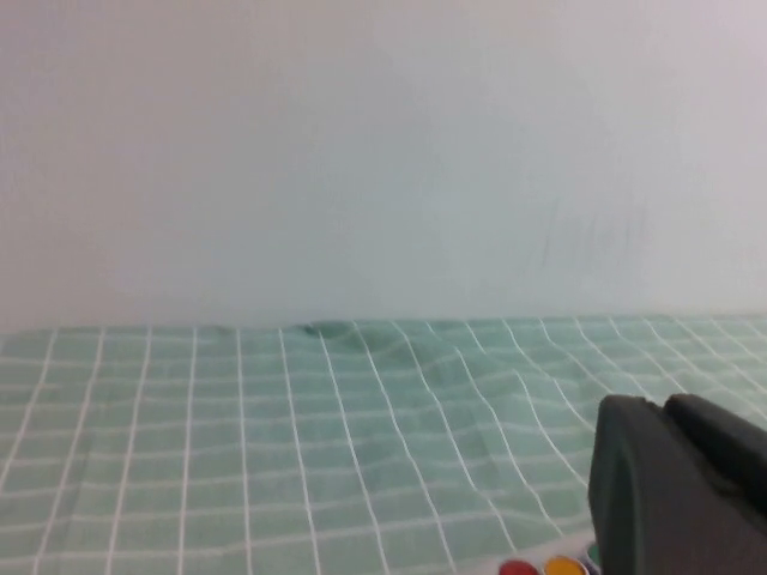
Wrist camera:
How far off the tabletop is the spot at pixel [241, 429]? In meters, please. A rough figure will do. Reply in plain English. Its height is 0.00 metres.
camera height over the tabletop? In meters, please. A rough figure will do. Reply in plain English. It's 0.40 metres up.
